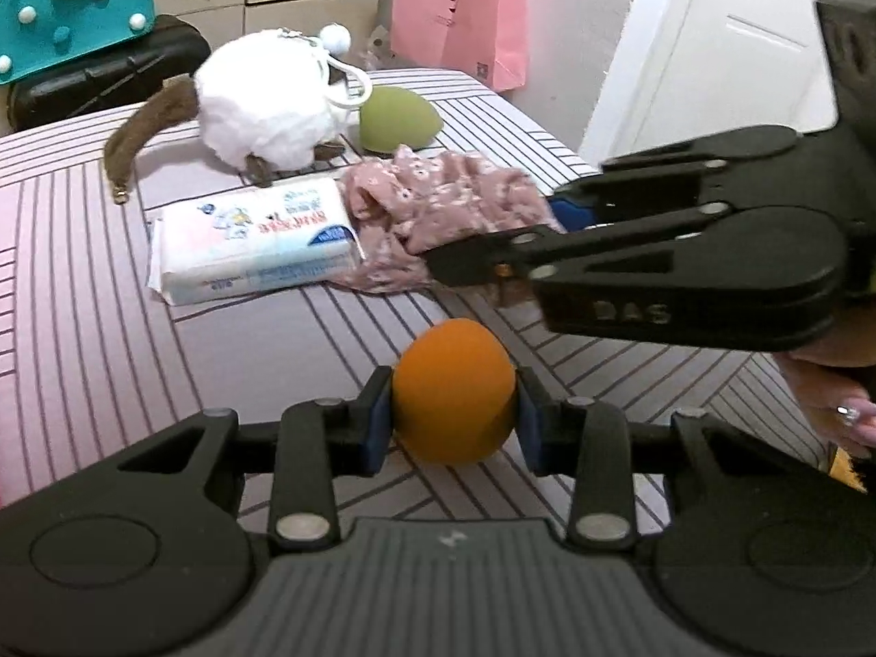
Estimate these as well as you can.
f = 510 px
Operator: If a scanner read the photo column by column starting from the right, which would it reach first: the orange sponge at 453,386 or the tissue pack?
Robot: the orange sponge
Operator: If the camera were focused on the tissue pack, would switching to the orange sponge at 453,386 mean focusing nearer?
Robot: yes
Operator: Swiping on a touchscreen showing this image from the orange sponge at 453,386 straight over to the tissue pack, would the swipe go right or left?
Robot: left
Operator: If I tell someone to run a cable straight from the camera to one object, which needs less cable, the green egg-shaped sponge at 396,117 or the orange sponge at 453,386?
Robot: the orange sponge
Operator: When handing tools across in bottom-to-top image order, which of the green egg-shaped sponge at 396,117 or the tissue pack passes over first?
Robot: the tissue pack
